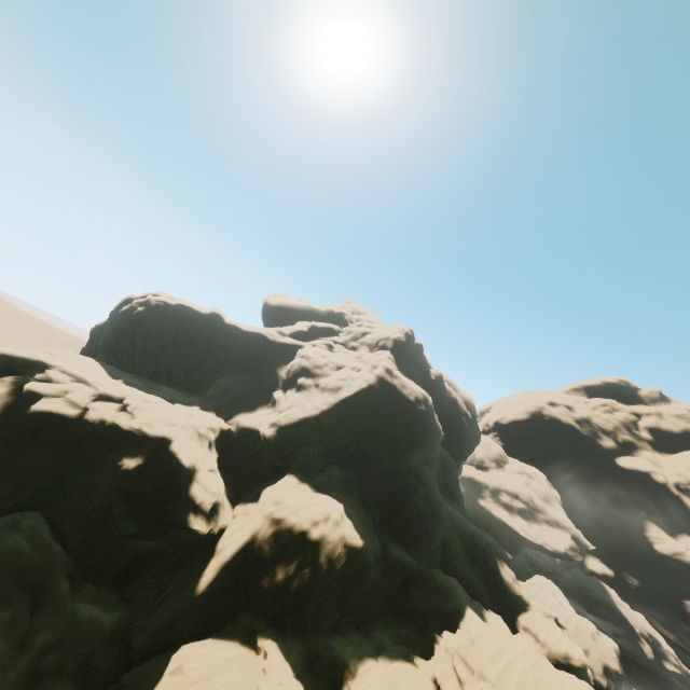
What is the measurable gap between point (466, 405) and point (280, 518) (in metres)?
51.9

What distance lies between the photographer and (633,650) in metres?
61.3

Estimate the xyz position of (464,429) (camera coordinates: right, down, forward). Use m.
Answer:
(21.60, 15.35, 62.56)

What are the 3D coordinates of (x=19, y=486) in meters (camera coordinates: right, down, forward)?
(-23.44, 10.22, 24.88)

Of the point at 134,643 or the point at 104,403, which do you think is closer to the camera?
the point at 134,643

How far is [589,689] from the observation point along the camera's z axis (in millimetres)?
30031

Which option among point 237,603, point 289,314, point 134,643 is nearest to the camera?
point 134,643

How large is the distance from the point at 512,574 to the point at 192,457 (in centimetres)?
4330

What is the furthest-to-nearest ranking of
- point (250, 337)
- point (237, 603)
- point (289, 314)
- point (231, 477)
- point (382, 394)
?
point (289, 314)
point (250, 337)
point (382, 394)
point (231, 477)
point (237, 603)

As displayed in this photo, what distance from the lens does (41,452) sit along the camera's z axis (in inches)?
1048

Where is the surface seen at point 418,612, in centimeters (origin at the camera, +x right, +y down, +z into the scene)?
(624, 2263, 2914)

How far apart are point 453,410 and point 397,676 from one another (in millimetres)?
46525

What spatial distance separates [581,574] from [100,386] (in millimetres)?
100244

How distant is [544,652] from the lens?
3662 centimetres

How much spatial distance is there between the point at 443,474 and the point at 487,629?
1152 inches

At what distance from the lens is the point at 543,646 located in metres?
37.1

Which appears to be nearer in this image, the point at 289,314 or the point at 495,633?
the point at 495,633

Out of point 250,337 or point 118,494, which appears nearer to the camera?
point 118,494

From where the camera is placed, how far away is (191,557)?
85.1ft

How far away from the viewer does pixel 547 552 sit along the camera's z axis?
7056 centimetres

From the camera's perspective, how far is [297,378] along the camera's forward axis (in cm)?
4394

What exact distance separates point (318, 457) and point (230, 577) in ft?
45.3

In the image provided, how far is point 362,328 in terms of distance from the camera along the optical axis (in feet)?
193
